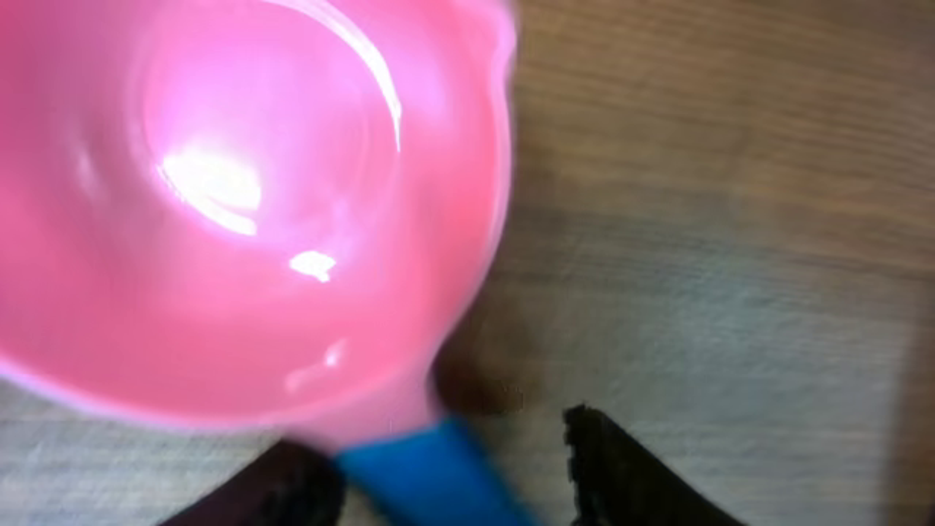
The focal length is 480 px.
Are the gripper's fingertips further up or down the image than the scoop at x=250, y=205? Down.
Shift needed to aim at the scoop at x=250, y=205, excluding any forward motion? Left 0.038 metres, then up 0.044 metres.
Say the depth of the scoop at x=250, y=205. 0.085 metres.
